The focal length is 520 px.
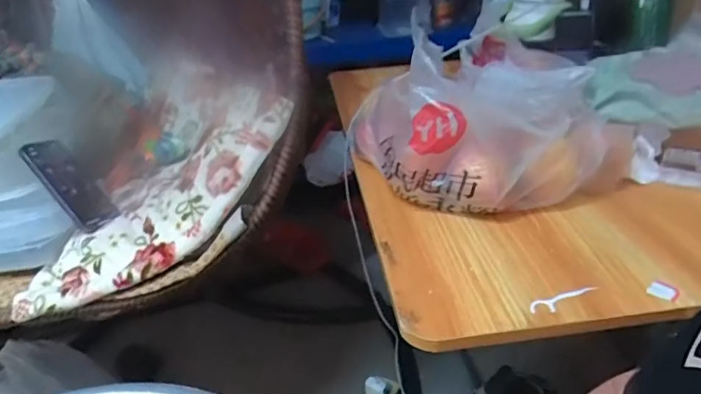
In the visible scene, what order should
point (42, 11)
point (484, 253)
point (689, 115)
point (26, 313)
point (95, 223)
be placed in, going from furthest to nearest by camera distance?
1. point (42, 11)
2. point (95, 223)
3. point (26, 313)
4. point (689, 115)
5. point (484, 253)

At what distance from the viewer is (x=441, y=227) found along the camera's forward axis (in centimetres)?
61.0

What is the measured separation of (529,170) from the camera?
57.2 centimetres

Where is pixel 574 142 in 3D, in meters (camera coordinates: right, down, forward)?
(0.256, -0.062, 0.596)

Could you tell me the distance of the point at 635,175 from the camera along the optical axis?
651mm

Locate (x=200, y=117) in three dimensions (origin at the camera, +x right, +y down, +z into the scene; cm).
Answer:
(-32.5, -17.3, 112.9)

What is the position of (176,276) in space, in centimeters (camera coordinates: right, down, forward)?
(-23.6, 10.8, 70.6)

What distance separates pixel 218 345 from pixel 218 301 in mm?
130

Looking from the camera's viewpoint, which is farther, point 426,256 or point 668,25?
point 668,25

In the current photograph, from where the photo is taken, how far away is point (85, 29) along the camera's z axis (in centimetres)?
131.3

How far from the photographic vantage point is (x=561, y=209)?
618mm

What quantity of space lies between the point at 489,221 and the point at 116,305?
1.696ft

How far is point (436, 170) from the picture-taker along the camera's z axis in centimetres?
59.3

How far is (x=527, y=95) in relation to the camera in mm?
598

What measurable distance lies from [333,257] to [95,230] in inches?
37.62

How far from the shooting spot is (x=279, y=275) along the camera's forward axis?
5.507 ft

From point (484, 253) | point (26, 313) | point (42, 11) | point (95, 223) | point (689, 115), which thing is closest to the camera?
point (484, 253)

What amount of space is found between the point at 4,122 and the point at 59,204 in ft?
0.59

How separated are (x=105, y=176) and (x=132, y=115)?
0.13 m

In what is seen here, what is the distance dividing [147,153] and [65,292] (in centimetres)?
38.7

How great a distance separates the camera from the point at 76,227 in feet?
2.57

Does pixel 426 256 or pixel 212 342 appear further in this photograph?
pixel 212 342

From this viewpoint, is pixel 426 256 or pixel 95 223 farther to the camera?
pixel 95 223
